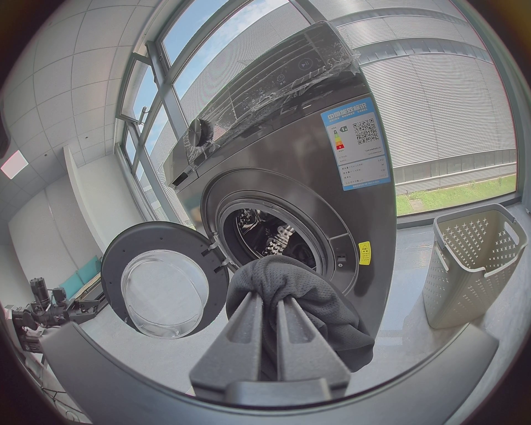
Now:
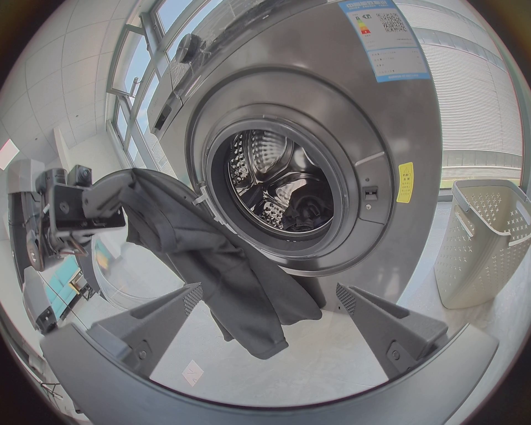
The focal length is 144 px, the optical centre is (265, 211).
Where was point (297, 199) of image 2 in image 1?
[293, 245]
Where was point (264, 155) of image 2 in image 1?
hidden
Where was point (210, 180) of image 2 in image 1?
[222, 232]
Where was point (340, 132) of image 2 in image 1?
[316, 218]
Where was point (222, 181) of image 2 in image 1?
[231, 230]
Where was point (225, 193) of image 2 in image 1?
[233, 239]
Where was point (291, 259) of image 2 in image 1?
hidden
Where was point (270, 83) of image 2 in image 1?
[265, 179]
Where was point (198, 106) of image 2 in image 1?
[211, 181]
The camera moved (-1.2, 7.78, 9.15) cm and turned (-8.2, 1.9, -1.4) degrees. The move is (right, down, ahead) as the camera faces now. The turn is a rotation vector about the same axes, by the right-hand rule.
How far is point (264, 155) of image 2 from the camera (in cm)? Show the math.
Same point in image 1: hidden, so can't triangulate
Depth by eye ≈ 56.6 cm
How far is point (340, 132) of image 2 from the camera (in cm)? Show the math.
Same point in image 1: (316, 218)
Lens distortion: too large to triangulate
Depth by eye ≈ 15.2 cm
